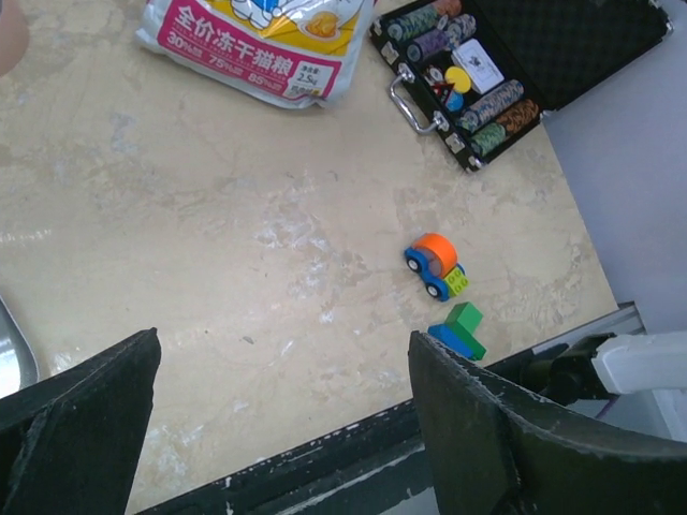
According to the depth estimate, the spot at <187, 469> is 50.0 centimetres from the camera.
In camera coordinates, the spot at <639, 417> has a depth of 81.3 centimetres.
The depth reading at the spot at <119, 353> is 11.2 centimetres.
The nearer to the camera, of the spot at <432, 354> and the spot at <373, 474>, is the spot at <432, 354>.
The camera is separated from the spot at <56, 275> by 49.2 centimetres.
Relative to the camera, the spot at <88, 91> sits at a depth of 55.9 centimetres.
